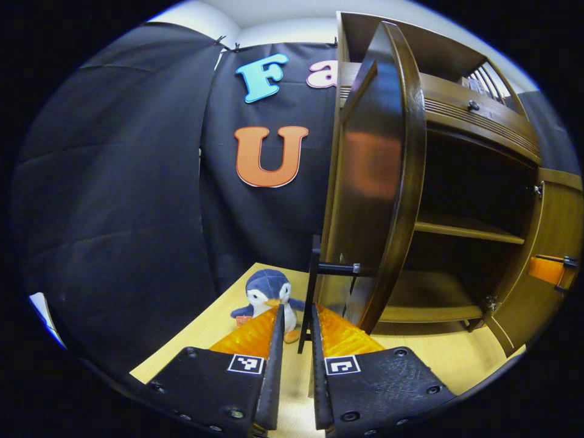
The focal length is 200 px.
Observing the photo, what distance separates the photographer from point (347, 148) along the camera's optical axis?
0.263 metres

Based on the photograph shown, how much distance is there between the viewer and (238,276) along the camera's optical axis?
0.936m

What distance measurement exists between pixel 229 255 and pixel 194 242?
21.3 centimetres

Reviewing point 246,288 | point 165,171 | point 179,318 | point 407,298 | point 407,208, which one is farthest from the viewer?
point 179,318

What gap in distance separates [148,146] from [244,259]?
702mm

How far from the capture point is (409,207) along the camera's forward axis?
10.5 cm

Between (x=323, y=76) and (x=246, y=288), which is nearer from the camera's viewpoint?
(x=246, y=288)

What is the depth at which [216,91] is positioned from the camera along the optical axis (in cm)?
64.5

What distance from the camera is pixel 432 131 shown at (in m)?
0.251

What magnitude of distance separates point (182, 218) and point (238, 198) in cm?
25.7

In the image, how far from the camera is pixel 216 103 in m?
0.662

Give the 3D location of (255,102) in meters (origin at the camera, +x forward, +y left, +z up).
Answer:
(0.705, 0.169, 0.581)

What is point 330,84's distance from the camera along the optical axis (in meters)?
0.645

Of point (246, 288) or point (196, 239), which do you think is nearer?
point (246, 288)

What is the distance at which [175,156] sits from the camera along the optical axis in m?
0.589

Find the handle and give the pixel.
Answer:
(313, 286)

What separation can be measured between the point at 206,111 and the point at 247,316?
86.7cm

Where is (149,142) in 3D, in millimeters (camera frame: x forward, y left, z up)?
(474, 484, 289)
